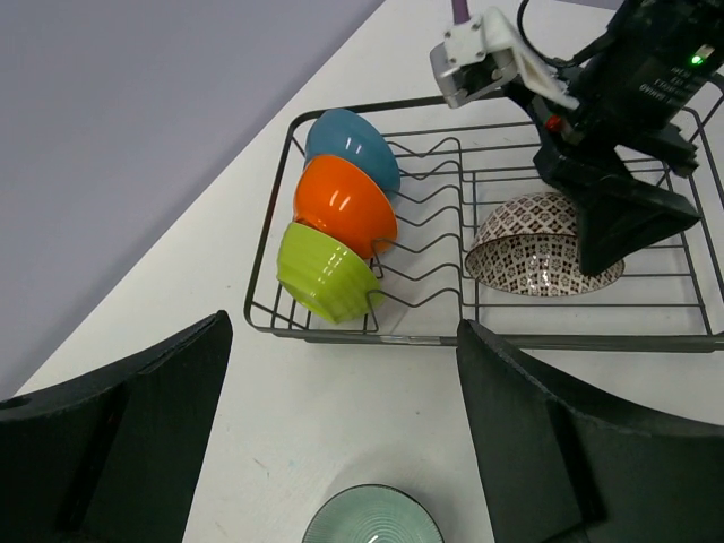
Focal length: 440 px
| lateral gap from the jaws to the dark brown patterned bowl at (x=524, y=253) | 13.1 centimetres right |
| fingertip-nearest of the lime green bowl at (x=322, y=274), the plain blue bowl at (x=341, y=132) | the lime green bowl |
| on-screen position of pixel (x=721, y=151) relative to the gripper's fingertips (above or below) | above |
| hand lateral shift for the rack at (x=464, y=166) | 12.6 centimetres right |
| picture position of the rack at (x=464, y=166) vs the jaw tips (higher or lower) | higher |
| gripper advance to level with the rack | 35.8 centimetres |
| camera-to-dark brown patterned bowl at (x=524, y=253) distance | 34.3 centimetres |
